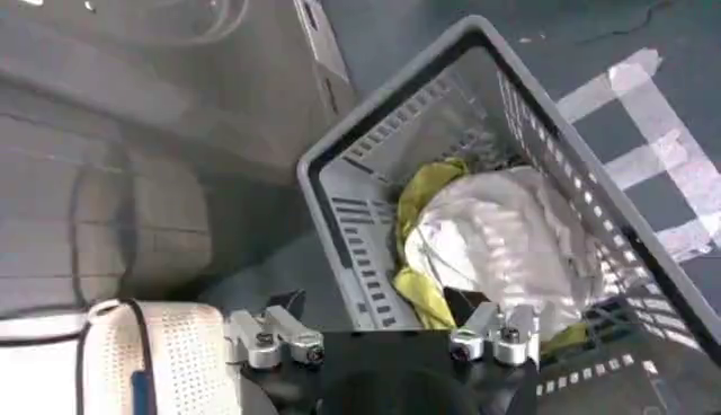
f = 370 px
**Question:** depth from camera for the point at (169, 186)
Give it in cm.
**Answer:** 45.1 cm

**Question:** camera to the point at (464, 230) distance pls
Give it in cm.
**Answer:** 49.6 cm

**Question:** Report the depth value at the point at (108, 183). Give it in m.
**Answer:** 0.399 m

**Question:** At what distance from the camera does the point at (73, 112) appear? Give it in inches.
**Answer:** 12.1 in

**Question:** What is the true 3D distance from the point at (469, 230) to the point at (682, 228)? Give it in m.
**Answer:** 0.287 m

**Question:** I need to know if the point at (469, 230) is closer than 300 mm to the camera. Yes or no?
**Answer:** no

